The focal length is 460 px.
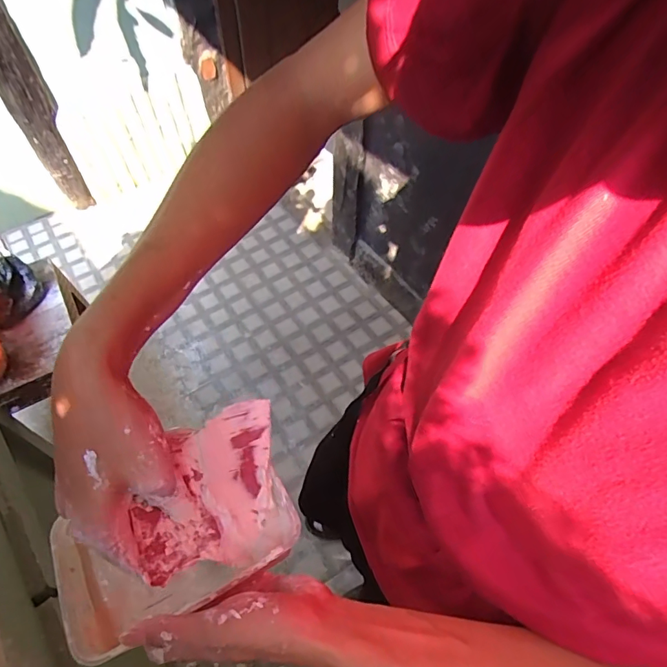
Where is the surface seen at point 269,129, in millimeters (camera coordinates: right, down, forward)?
(-44, -135, 318)

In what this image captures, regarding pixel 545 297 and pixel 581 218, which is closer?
pixel 581 218

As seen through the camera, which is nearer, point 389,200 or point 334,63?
point 334,63

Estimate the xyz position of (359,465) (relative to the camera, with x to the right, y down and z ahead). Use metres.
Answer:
(0.025, 0.139, 0.470)

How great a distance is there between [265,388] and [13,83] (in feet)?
4.313

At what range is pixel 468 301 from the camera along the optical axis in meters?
0.331

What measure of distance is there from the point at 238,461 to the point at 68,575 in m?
0.145

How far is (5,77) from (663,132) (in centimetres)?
192.1

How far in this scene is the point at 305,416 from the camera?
5.170 feet

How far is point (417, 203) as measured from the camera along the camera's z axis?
148.9 centimetres

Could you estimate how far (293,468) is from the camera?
1463 millimetres

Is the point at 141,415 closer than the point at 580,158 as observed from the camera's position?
No

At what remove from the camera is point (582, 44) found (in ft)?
0.691

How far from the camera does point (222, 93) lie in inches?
86.76

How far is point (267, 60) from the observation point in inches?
89.90

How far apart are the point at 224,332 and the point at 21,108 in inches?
41.18

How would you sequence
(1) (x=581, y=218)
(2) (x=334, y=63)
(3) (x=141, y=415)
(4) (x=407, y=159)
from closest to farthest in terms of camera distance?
(1) (x=581, y=218)
(3) (x=141, y=415)
(2) (x=334, y=63)
(4) (x=407, y=159)

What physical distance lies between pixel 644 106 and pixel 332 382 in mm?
1485

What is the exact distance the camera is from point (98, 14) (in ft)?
5.282

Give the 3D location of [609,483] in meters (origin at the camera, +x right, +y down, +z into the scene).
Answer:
(0.126, 0.070, 0.219)

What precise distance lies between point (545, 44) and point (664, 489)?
0.655 feet

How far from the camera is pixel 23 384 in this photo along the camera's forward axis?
109.1 cm

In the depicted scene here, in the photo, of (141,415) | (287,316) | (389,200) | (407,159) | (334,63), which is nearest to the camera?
(141,415)
